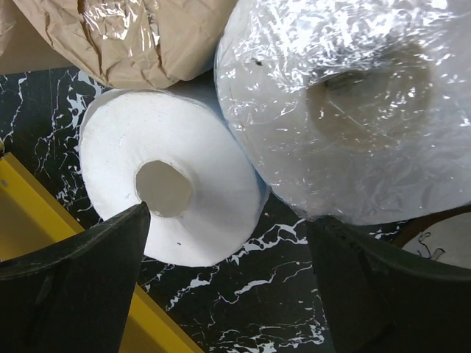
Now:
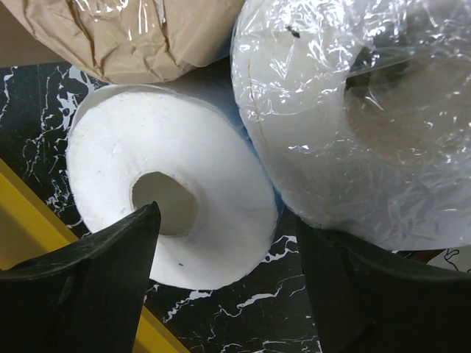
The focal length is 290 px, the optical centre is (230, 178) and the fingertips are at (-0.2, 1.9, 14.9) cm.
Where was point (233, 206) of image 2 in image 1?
[222, 189]
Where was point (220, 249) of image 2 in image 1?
[213, 228]
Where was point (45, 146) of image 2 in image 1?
[55, 144]
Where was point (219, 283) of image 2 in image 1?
[212, 260]
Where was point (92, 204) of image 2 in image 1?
[101, 191]
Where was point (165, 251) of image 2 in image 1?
[163, 232]
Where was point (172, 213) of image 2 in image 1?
[170, 197]
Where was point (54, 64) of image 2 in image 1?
[64, 68]
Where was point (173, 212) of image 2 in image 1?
[171, 196]
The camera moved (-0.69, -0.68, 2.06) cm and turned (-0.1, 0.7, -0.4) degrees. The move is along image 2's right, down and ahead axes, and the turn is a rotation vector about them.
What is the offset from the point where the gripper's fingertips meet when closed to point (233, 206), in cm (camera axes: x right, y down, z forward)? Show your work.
Same point in image 1: (222, 189)
Lens distortion: small
Corrected for the turn = (222, 189) rotated by (0.1, -0.7, 0.4) degrees = (218, 188)
Disparity in y = 188 − 206 = -18 px
Pixels from centre = 188 − 178 = 10 px
Depth = (focal length × move down − pixels from centre × move ahead) / disparity = (290 × (-0.68) − 10 × 2.06) / (-18) = (-197.2 − 20.6) / (-18) = -217.8 / (-18) = 12.1 cm
Right of the camera = (x − centre x) × depth / focal length = (233 − 230) × 12.1 / 290 = 0.1 cm
Down from the camera = (y − centre y) × depth / focal length = (206 − 178) × 12.1 / 290 = 1.2 cm
Offset = (right, down, depth) − fingertips = (0.1, 1.2, 12.1) − (-0.2, 1.9, 14.9) = (0.3, -0.7, -2.8) cm
Between the fingers? no
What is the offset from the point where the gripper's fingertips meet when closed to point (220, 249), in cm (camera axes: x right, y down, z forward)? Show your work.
Same point in image 1: (213, 228)
Lens distortion: small
Corrected for the turn = (213, 228) rotated by (0.1, -0.7, 0.4) degrees = (209, 227)
Disparity in y = 227 − 249 = -22 px
Pixels from centre = 227 − 178 = 49 px
Depth = (focal length × move down − pixels from centre × move ahead) / disparity = (290 × (-0.68) − 49 × 2.06) / (-22) = (-197.2 − 100.94) / (-22) = -298.14 / (-22) = 13.6 cm
Right of the camera = (x − centre x) × depth / focal length = (220 − 230) × 13.6 / 290 = -0.5 cm
Down from the camera = (y − centre y) × depth / focal length = (249 − 178) × 13.6 / 290 = 3.3 cm
Offset = (right, down, depth) − fingertips = (-0.5, 3.3, 13.6) − (-0.2, 1.9, 14.9) = (-0.3, 1.4, -1.3) cm
Between the fingers? yes
